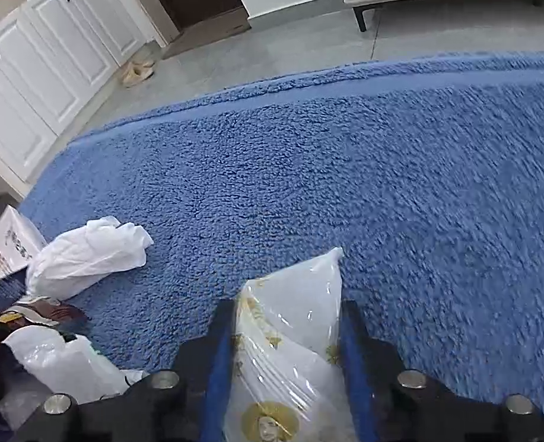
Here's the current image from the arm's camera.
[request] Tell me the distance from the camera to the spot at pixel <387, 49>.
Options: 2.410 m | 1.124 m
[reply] 1.124 m
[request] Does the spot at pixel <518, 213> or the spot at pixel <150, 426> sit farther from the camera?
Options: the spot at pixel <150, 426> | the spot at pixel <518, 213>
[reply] the spot at pixel <518, 213>
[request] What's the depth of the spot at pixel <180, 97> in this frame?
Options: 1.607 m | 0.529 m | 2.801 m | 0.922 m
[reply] 1.607 m
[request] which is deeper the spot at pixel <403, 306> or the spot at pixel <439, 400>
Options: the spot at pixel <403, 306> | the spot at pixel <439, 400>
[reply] the spot at pixel <403, 306>
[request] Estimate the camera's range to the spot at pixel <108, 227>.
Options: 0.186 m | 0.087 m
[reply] 0.186 m
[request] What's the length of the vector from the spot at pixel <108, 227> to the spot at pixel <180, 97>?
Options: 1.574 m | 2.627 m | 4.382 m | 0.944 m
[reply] 1.574 m
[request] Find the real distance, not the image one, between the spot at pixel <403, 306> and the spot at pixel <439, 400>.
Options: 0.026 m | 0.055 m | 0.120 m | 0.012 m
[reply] 0.055 m
